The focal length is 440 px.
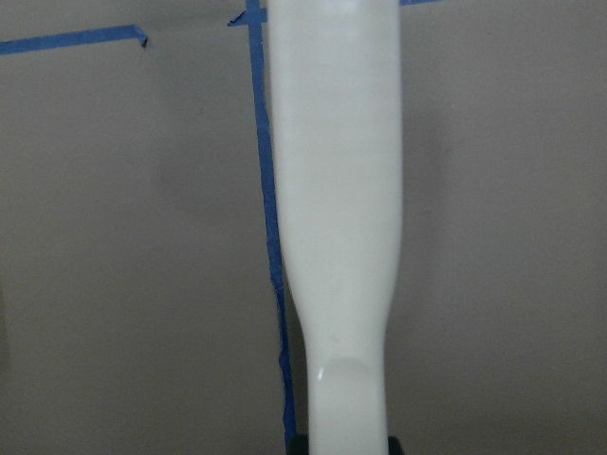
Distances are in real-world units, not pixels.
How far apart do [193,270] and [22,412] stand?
192mm

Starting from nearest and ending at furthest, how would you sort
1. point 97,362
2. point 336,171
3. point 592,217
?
1. point 336,171
2. point 592,217
3. point 97,362

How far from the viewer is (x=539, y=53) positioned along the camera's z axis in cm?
31.2

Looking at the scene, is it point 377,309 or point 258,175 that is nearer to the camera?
point 377,309

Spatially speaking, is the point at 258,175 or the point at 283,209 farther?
the point at 258,175

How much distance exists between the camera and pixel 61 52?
13.19 inches

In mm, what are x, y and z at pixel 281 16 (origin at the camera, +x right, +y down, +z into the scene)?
(-7, -64, 135)

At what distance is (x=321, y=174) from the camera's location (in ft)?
0.435

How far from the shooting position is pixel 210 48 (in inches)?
12.87

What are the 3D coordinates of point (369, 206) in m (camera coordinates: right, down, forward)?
(0.020, -0.006, 0.133)

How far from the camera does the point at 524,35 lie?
311 mm

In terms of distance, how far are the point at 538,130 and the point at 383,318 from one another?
24.9 cm

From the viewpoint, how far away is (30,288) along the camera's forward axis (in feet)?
1.159

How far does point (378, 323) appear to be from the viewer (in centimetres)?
13.7

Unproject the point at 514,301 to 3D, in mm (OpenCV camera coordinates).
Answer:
(157, 57, 328)

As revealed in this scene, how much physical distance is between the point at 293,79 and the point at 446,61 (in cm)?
22.4

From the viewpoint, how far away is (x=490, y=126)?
31.8 centimetres

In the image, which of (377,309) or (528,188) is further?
(528,188)

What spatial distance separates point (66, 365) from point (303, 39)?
0.341 meters

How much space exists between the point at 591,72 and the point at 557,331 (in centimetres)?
19.0

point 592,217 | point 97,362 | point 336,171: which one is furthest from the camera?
point 97,362

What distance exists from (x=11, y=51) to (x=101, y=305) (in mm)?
209

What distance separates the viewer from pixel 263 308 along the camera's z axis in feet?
1.120
